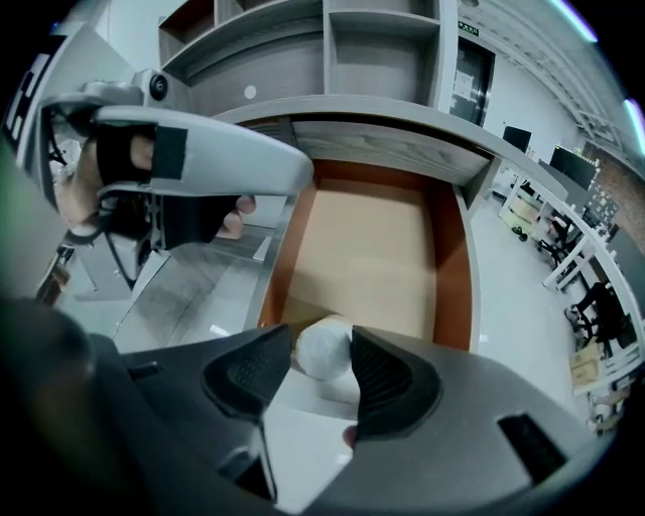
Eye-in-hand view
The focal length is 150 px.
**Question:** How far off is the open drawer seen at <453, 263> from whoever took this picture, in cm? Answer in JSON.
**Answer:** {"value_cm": 13.1}

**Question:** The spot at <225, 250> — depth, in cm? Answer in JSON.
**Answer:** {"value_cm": 61.7}

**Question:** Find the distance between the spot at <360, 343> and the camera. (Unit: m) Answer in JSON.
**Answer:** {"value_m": 0.079}

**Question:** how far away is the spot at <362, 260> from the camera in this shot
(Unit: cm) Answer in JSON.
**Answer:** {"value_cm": 17.2}

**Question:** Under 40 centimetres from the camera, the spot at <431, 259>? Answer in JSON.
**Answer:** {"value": true}

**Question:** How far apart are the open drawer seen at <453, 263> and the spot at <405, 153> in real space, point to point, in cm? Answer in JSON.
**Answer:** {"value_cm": 12.5}

